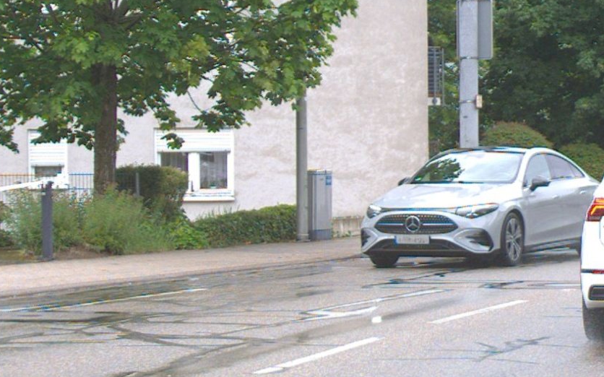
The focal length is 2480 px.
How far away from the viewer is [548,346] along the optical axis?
1792cm

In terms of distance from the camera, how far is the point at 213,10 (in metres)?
33.0

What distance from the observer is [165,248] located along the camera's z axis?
32292 millimetres

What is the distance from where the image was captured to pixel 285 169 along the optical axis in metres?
45.8

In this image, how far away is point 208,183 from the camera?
123 feet

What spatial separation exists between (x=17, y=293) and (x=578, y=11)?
89.5 feet

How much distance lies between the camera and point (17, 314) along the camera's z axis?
69.2 ft

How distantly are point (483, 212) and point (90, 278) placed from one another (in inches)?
201

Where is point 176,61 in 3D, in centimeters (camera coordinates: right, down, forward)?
(-165, -165, 3251)

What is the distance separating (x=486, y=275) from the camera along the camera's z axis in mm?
26755

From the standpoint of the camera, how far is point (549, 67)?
5074 centimetres

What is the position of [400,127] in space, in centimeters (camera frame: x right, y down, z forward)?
(183, -112, 4578)

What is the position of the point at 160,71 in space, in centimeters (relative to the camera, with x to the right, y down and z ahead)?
(-196, -161, 3433)

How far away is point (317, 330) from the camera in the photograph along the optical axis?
19401 millimetres
